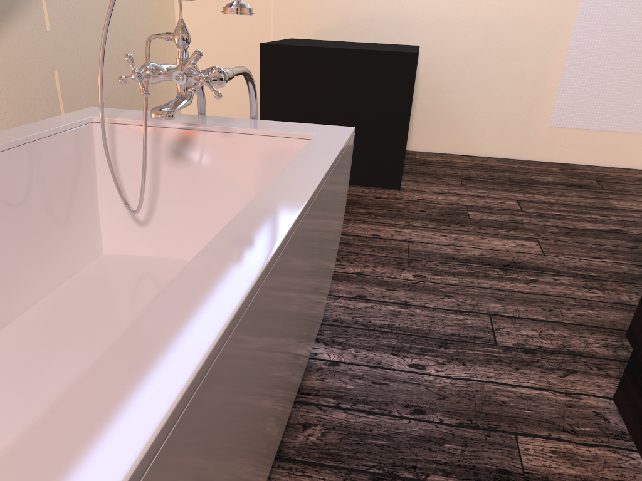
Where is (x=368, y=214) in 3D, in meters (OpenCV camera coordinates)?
(0.25, -0.25, 2.90)

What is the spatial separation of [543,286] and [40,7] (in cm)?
269

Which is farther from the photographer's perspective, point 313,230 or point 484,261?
point 484,261

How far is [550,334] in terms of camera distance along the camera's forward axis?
187 centimetres

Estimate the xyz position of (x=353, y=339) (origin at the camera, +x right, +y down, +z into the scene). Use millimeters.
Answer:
(106, 246, 1786)

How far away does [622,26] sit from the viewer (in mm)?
3732

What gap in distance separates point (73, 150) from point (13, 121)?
146cm

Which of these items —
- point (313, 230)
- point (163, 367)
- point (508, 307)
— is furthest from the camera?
point (508, 307)

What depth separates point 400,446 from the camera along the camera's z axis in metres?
1.36

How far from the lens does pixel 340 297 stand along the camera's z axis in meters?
2.04

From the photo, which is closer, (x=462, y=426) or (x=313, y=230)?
(x=313, y=230)

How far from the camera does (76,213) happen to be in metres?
1.49

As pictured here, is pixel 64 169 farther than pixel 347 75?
No

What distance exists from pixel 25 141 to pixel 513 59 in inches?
140

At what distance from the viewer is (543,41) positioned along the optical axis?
3.85 meters

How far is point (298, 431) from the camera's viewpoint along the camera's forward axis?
54.9 inches

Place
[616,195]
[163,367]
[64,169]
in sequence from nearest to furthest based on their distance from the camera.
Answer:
[163,367]
[64,169]
[616,195]

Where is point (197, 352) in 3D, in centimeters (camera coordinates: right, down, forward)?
(-11, 8, 51)

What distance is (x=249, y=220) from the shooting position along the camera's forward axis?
83 centimetres

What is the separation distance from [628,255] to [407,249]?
102 cm

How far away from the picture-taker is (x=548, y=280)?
7.39 feet

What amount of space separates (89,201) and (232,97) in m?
3.05

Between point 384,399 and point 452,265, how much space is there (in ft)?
3.21
